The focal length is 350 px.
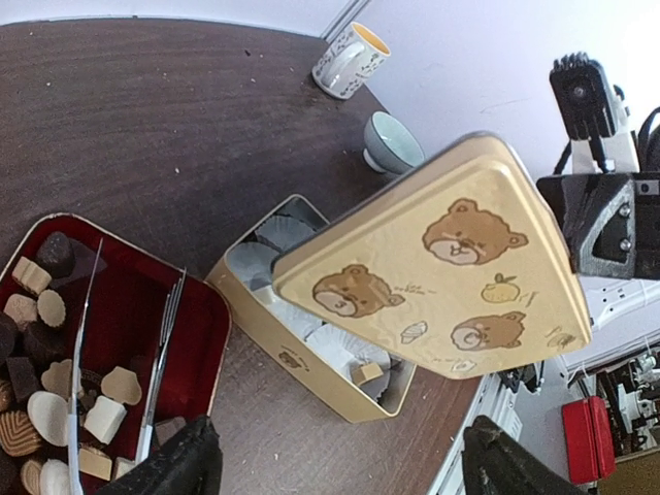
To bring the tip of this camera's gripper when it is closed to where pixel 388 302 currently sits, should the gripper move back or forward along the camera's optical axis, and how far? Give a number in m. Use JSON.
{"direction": "forward", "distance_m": 0.048}

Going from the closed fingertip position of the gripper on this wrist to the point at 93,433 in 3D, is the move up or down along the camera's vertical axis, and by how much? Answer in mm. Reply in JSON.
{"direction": "down", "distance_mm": 48}

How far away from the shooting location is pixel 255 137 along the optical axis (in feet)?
1.282

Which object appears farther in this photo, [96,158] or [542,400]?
[542,400]

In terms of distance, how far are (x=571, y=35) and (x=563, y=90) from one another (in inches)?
21.54

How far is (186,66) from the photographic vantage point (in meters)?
0.373

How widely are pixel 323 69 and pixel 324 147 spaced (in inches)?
6.80

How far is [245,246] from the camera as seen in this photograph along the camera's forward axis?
0.991 ft

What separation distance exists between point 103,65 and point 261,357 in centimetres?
36.2

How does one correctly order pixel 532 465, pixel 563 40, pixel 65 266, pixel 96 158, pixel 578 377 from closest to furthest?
1. pixel 532 465
2. pixel 65 266
3. pixel 96 158
4. pixel 563 40
5. pixel 578 377

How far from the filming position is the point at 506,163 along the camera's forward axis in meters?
0.094

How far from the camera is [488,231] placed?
10.8 centimetres

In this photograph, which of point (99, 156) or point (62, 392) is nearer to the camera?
point (62, 392)

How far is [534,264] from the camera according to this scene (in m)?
0.123

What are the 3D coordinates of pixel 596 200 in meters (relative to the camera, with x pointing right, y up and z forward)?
(0.142, 0.032, 0.154)

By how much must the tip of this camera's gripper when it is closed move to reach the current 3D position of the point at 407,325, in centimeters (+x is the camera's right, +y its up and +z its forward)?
(3.1, 2.2, 6.4)

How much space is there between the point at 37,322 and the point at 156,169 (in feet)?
0.582

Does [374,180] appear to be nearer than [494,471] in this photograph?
No

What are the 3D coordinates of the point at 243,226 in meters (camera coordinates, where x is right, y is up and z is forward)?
(-0.091, 0.030, 0.323)

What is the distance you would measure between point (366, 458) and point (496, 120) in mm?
656

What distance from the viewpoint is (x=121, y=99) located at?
29.0 centimetres

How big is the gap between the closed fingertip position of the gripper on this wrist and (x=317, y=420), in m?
0.203

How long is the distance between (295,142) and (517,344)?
1.188 ft

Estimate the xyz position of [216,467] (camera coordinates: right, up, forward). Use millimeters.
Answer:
(-38, -65, 89)

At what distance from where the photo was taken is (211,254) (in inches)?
11.32

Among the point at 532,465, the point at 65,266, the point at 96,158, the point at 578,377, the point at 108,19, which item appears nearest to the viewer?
the point at 532,465

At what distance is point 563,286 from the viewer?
0.136 metres
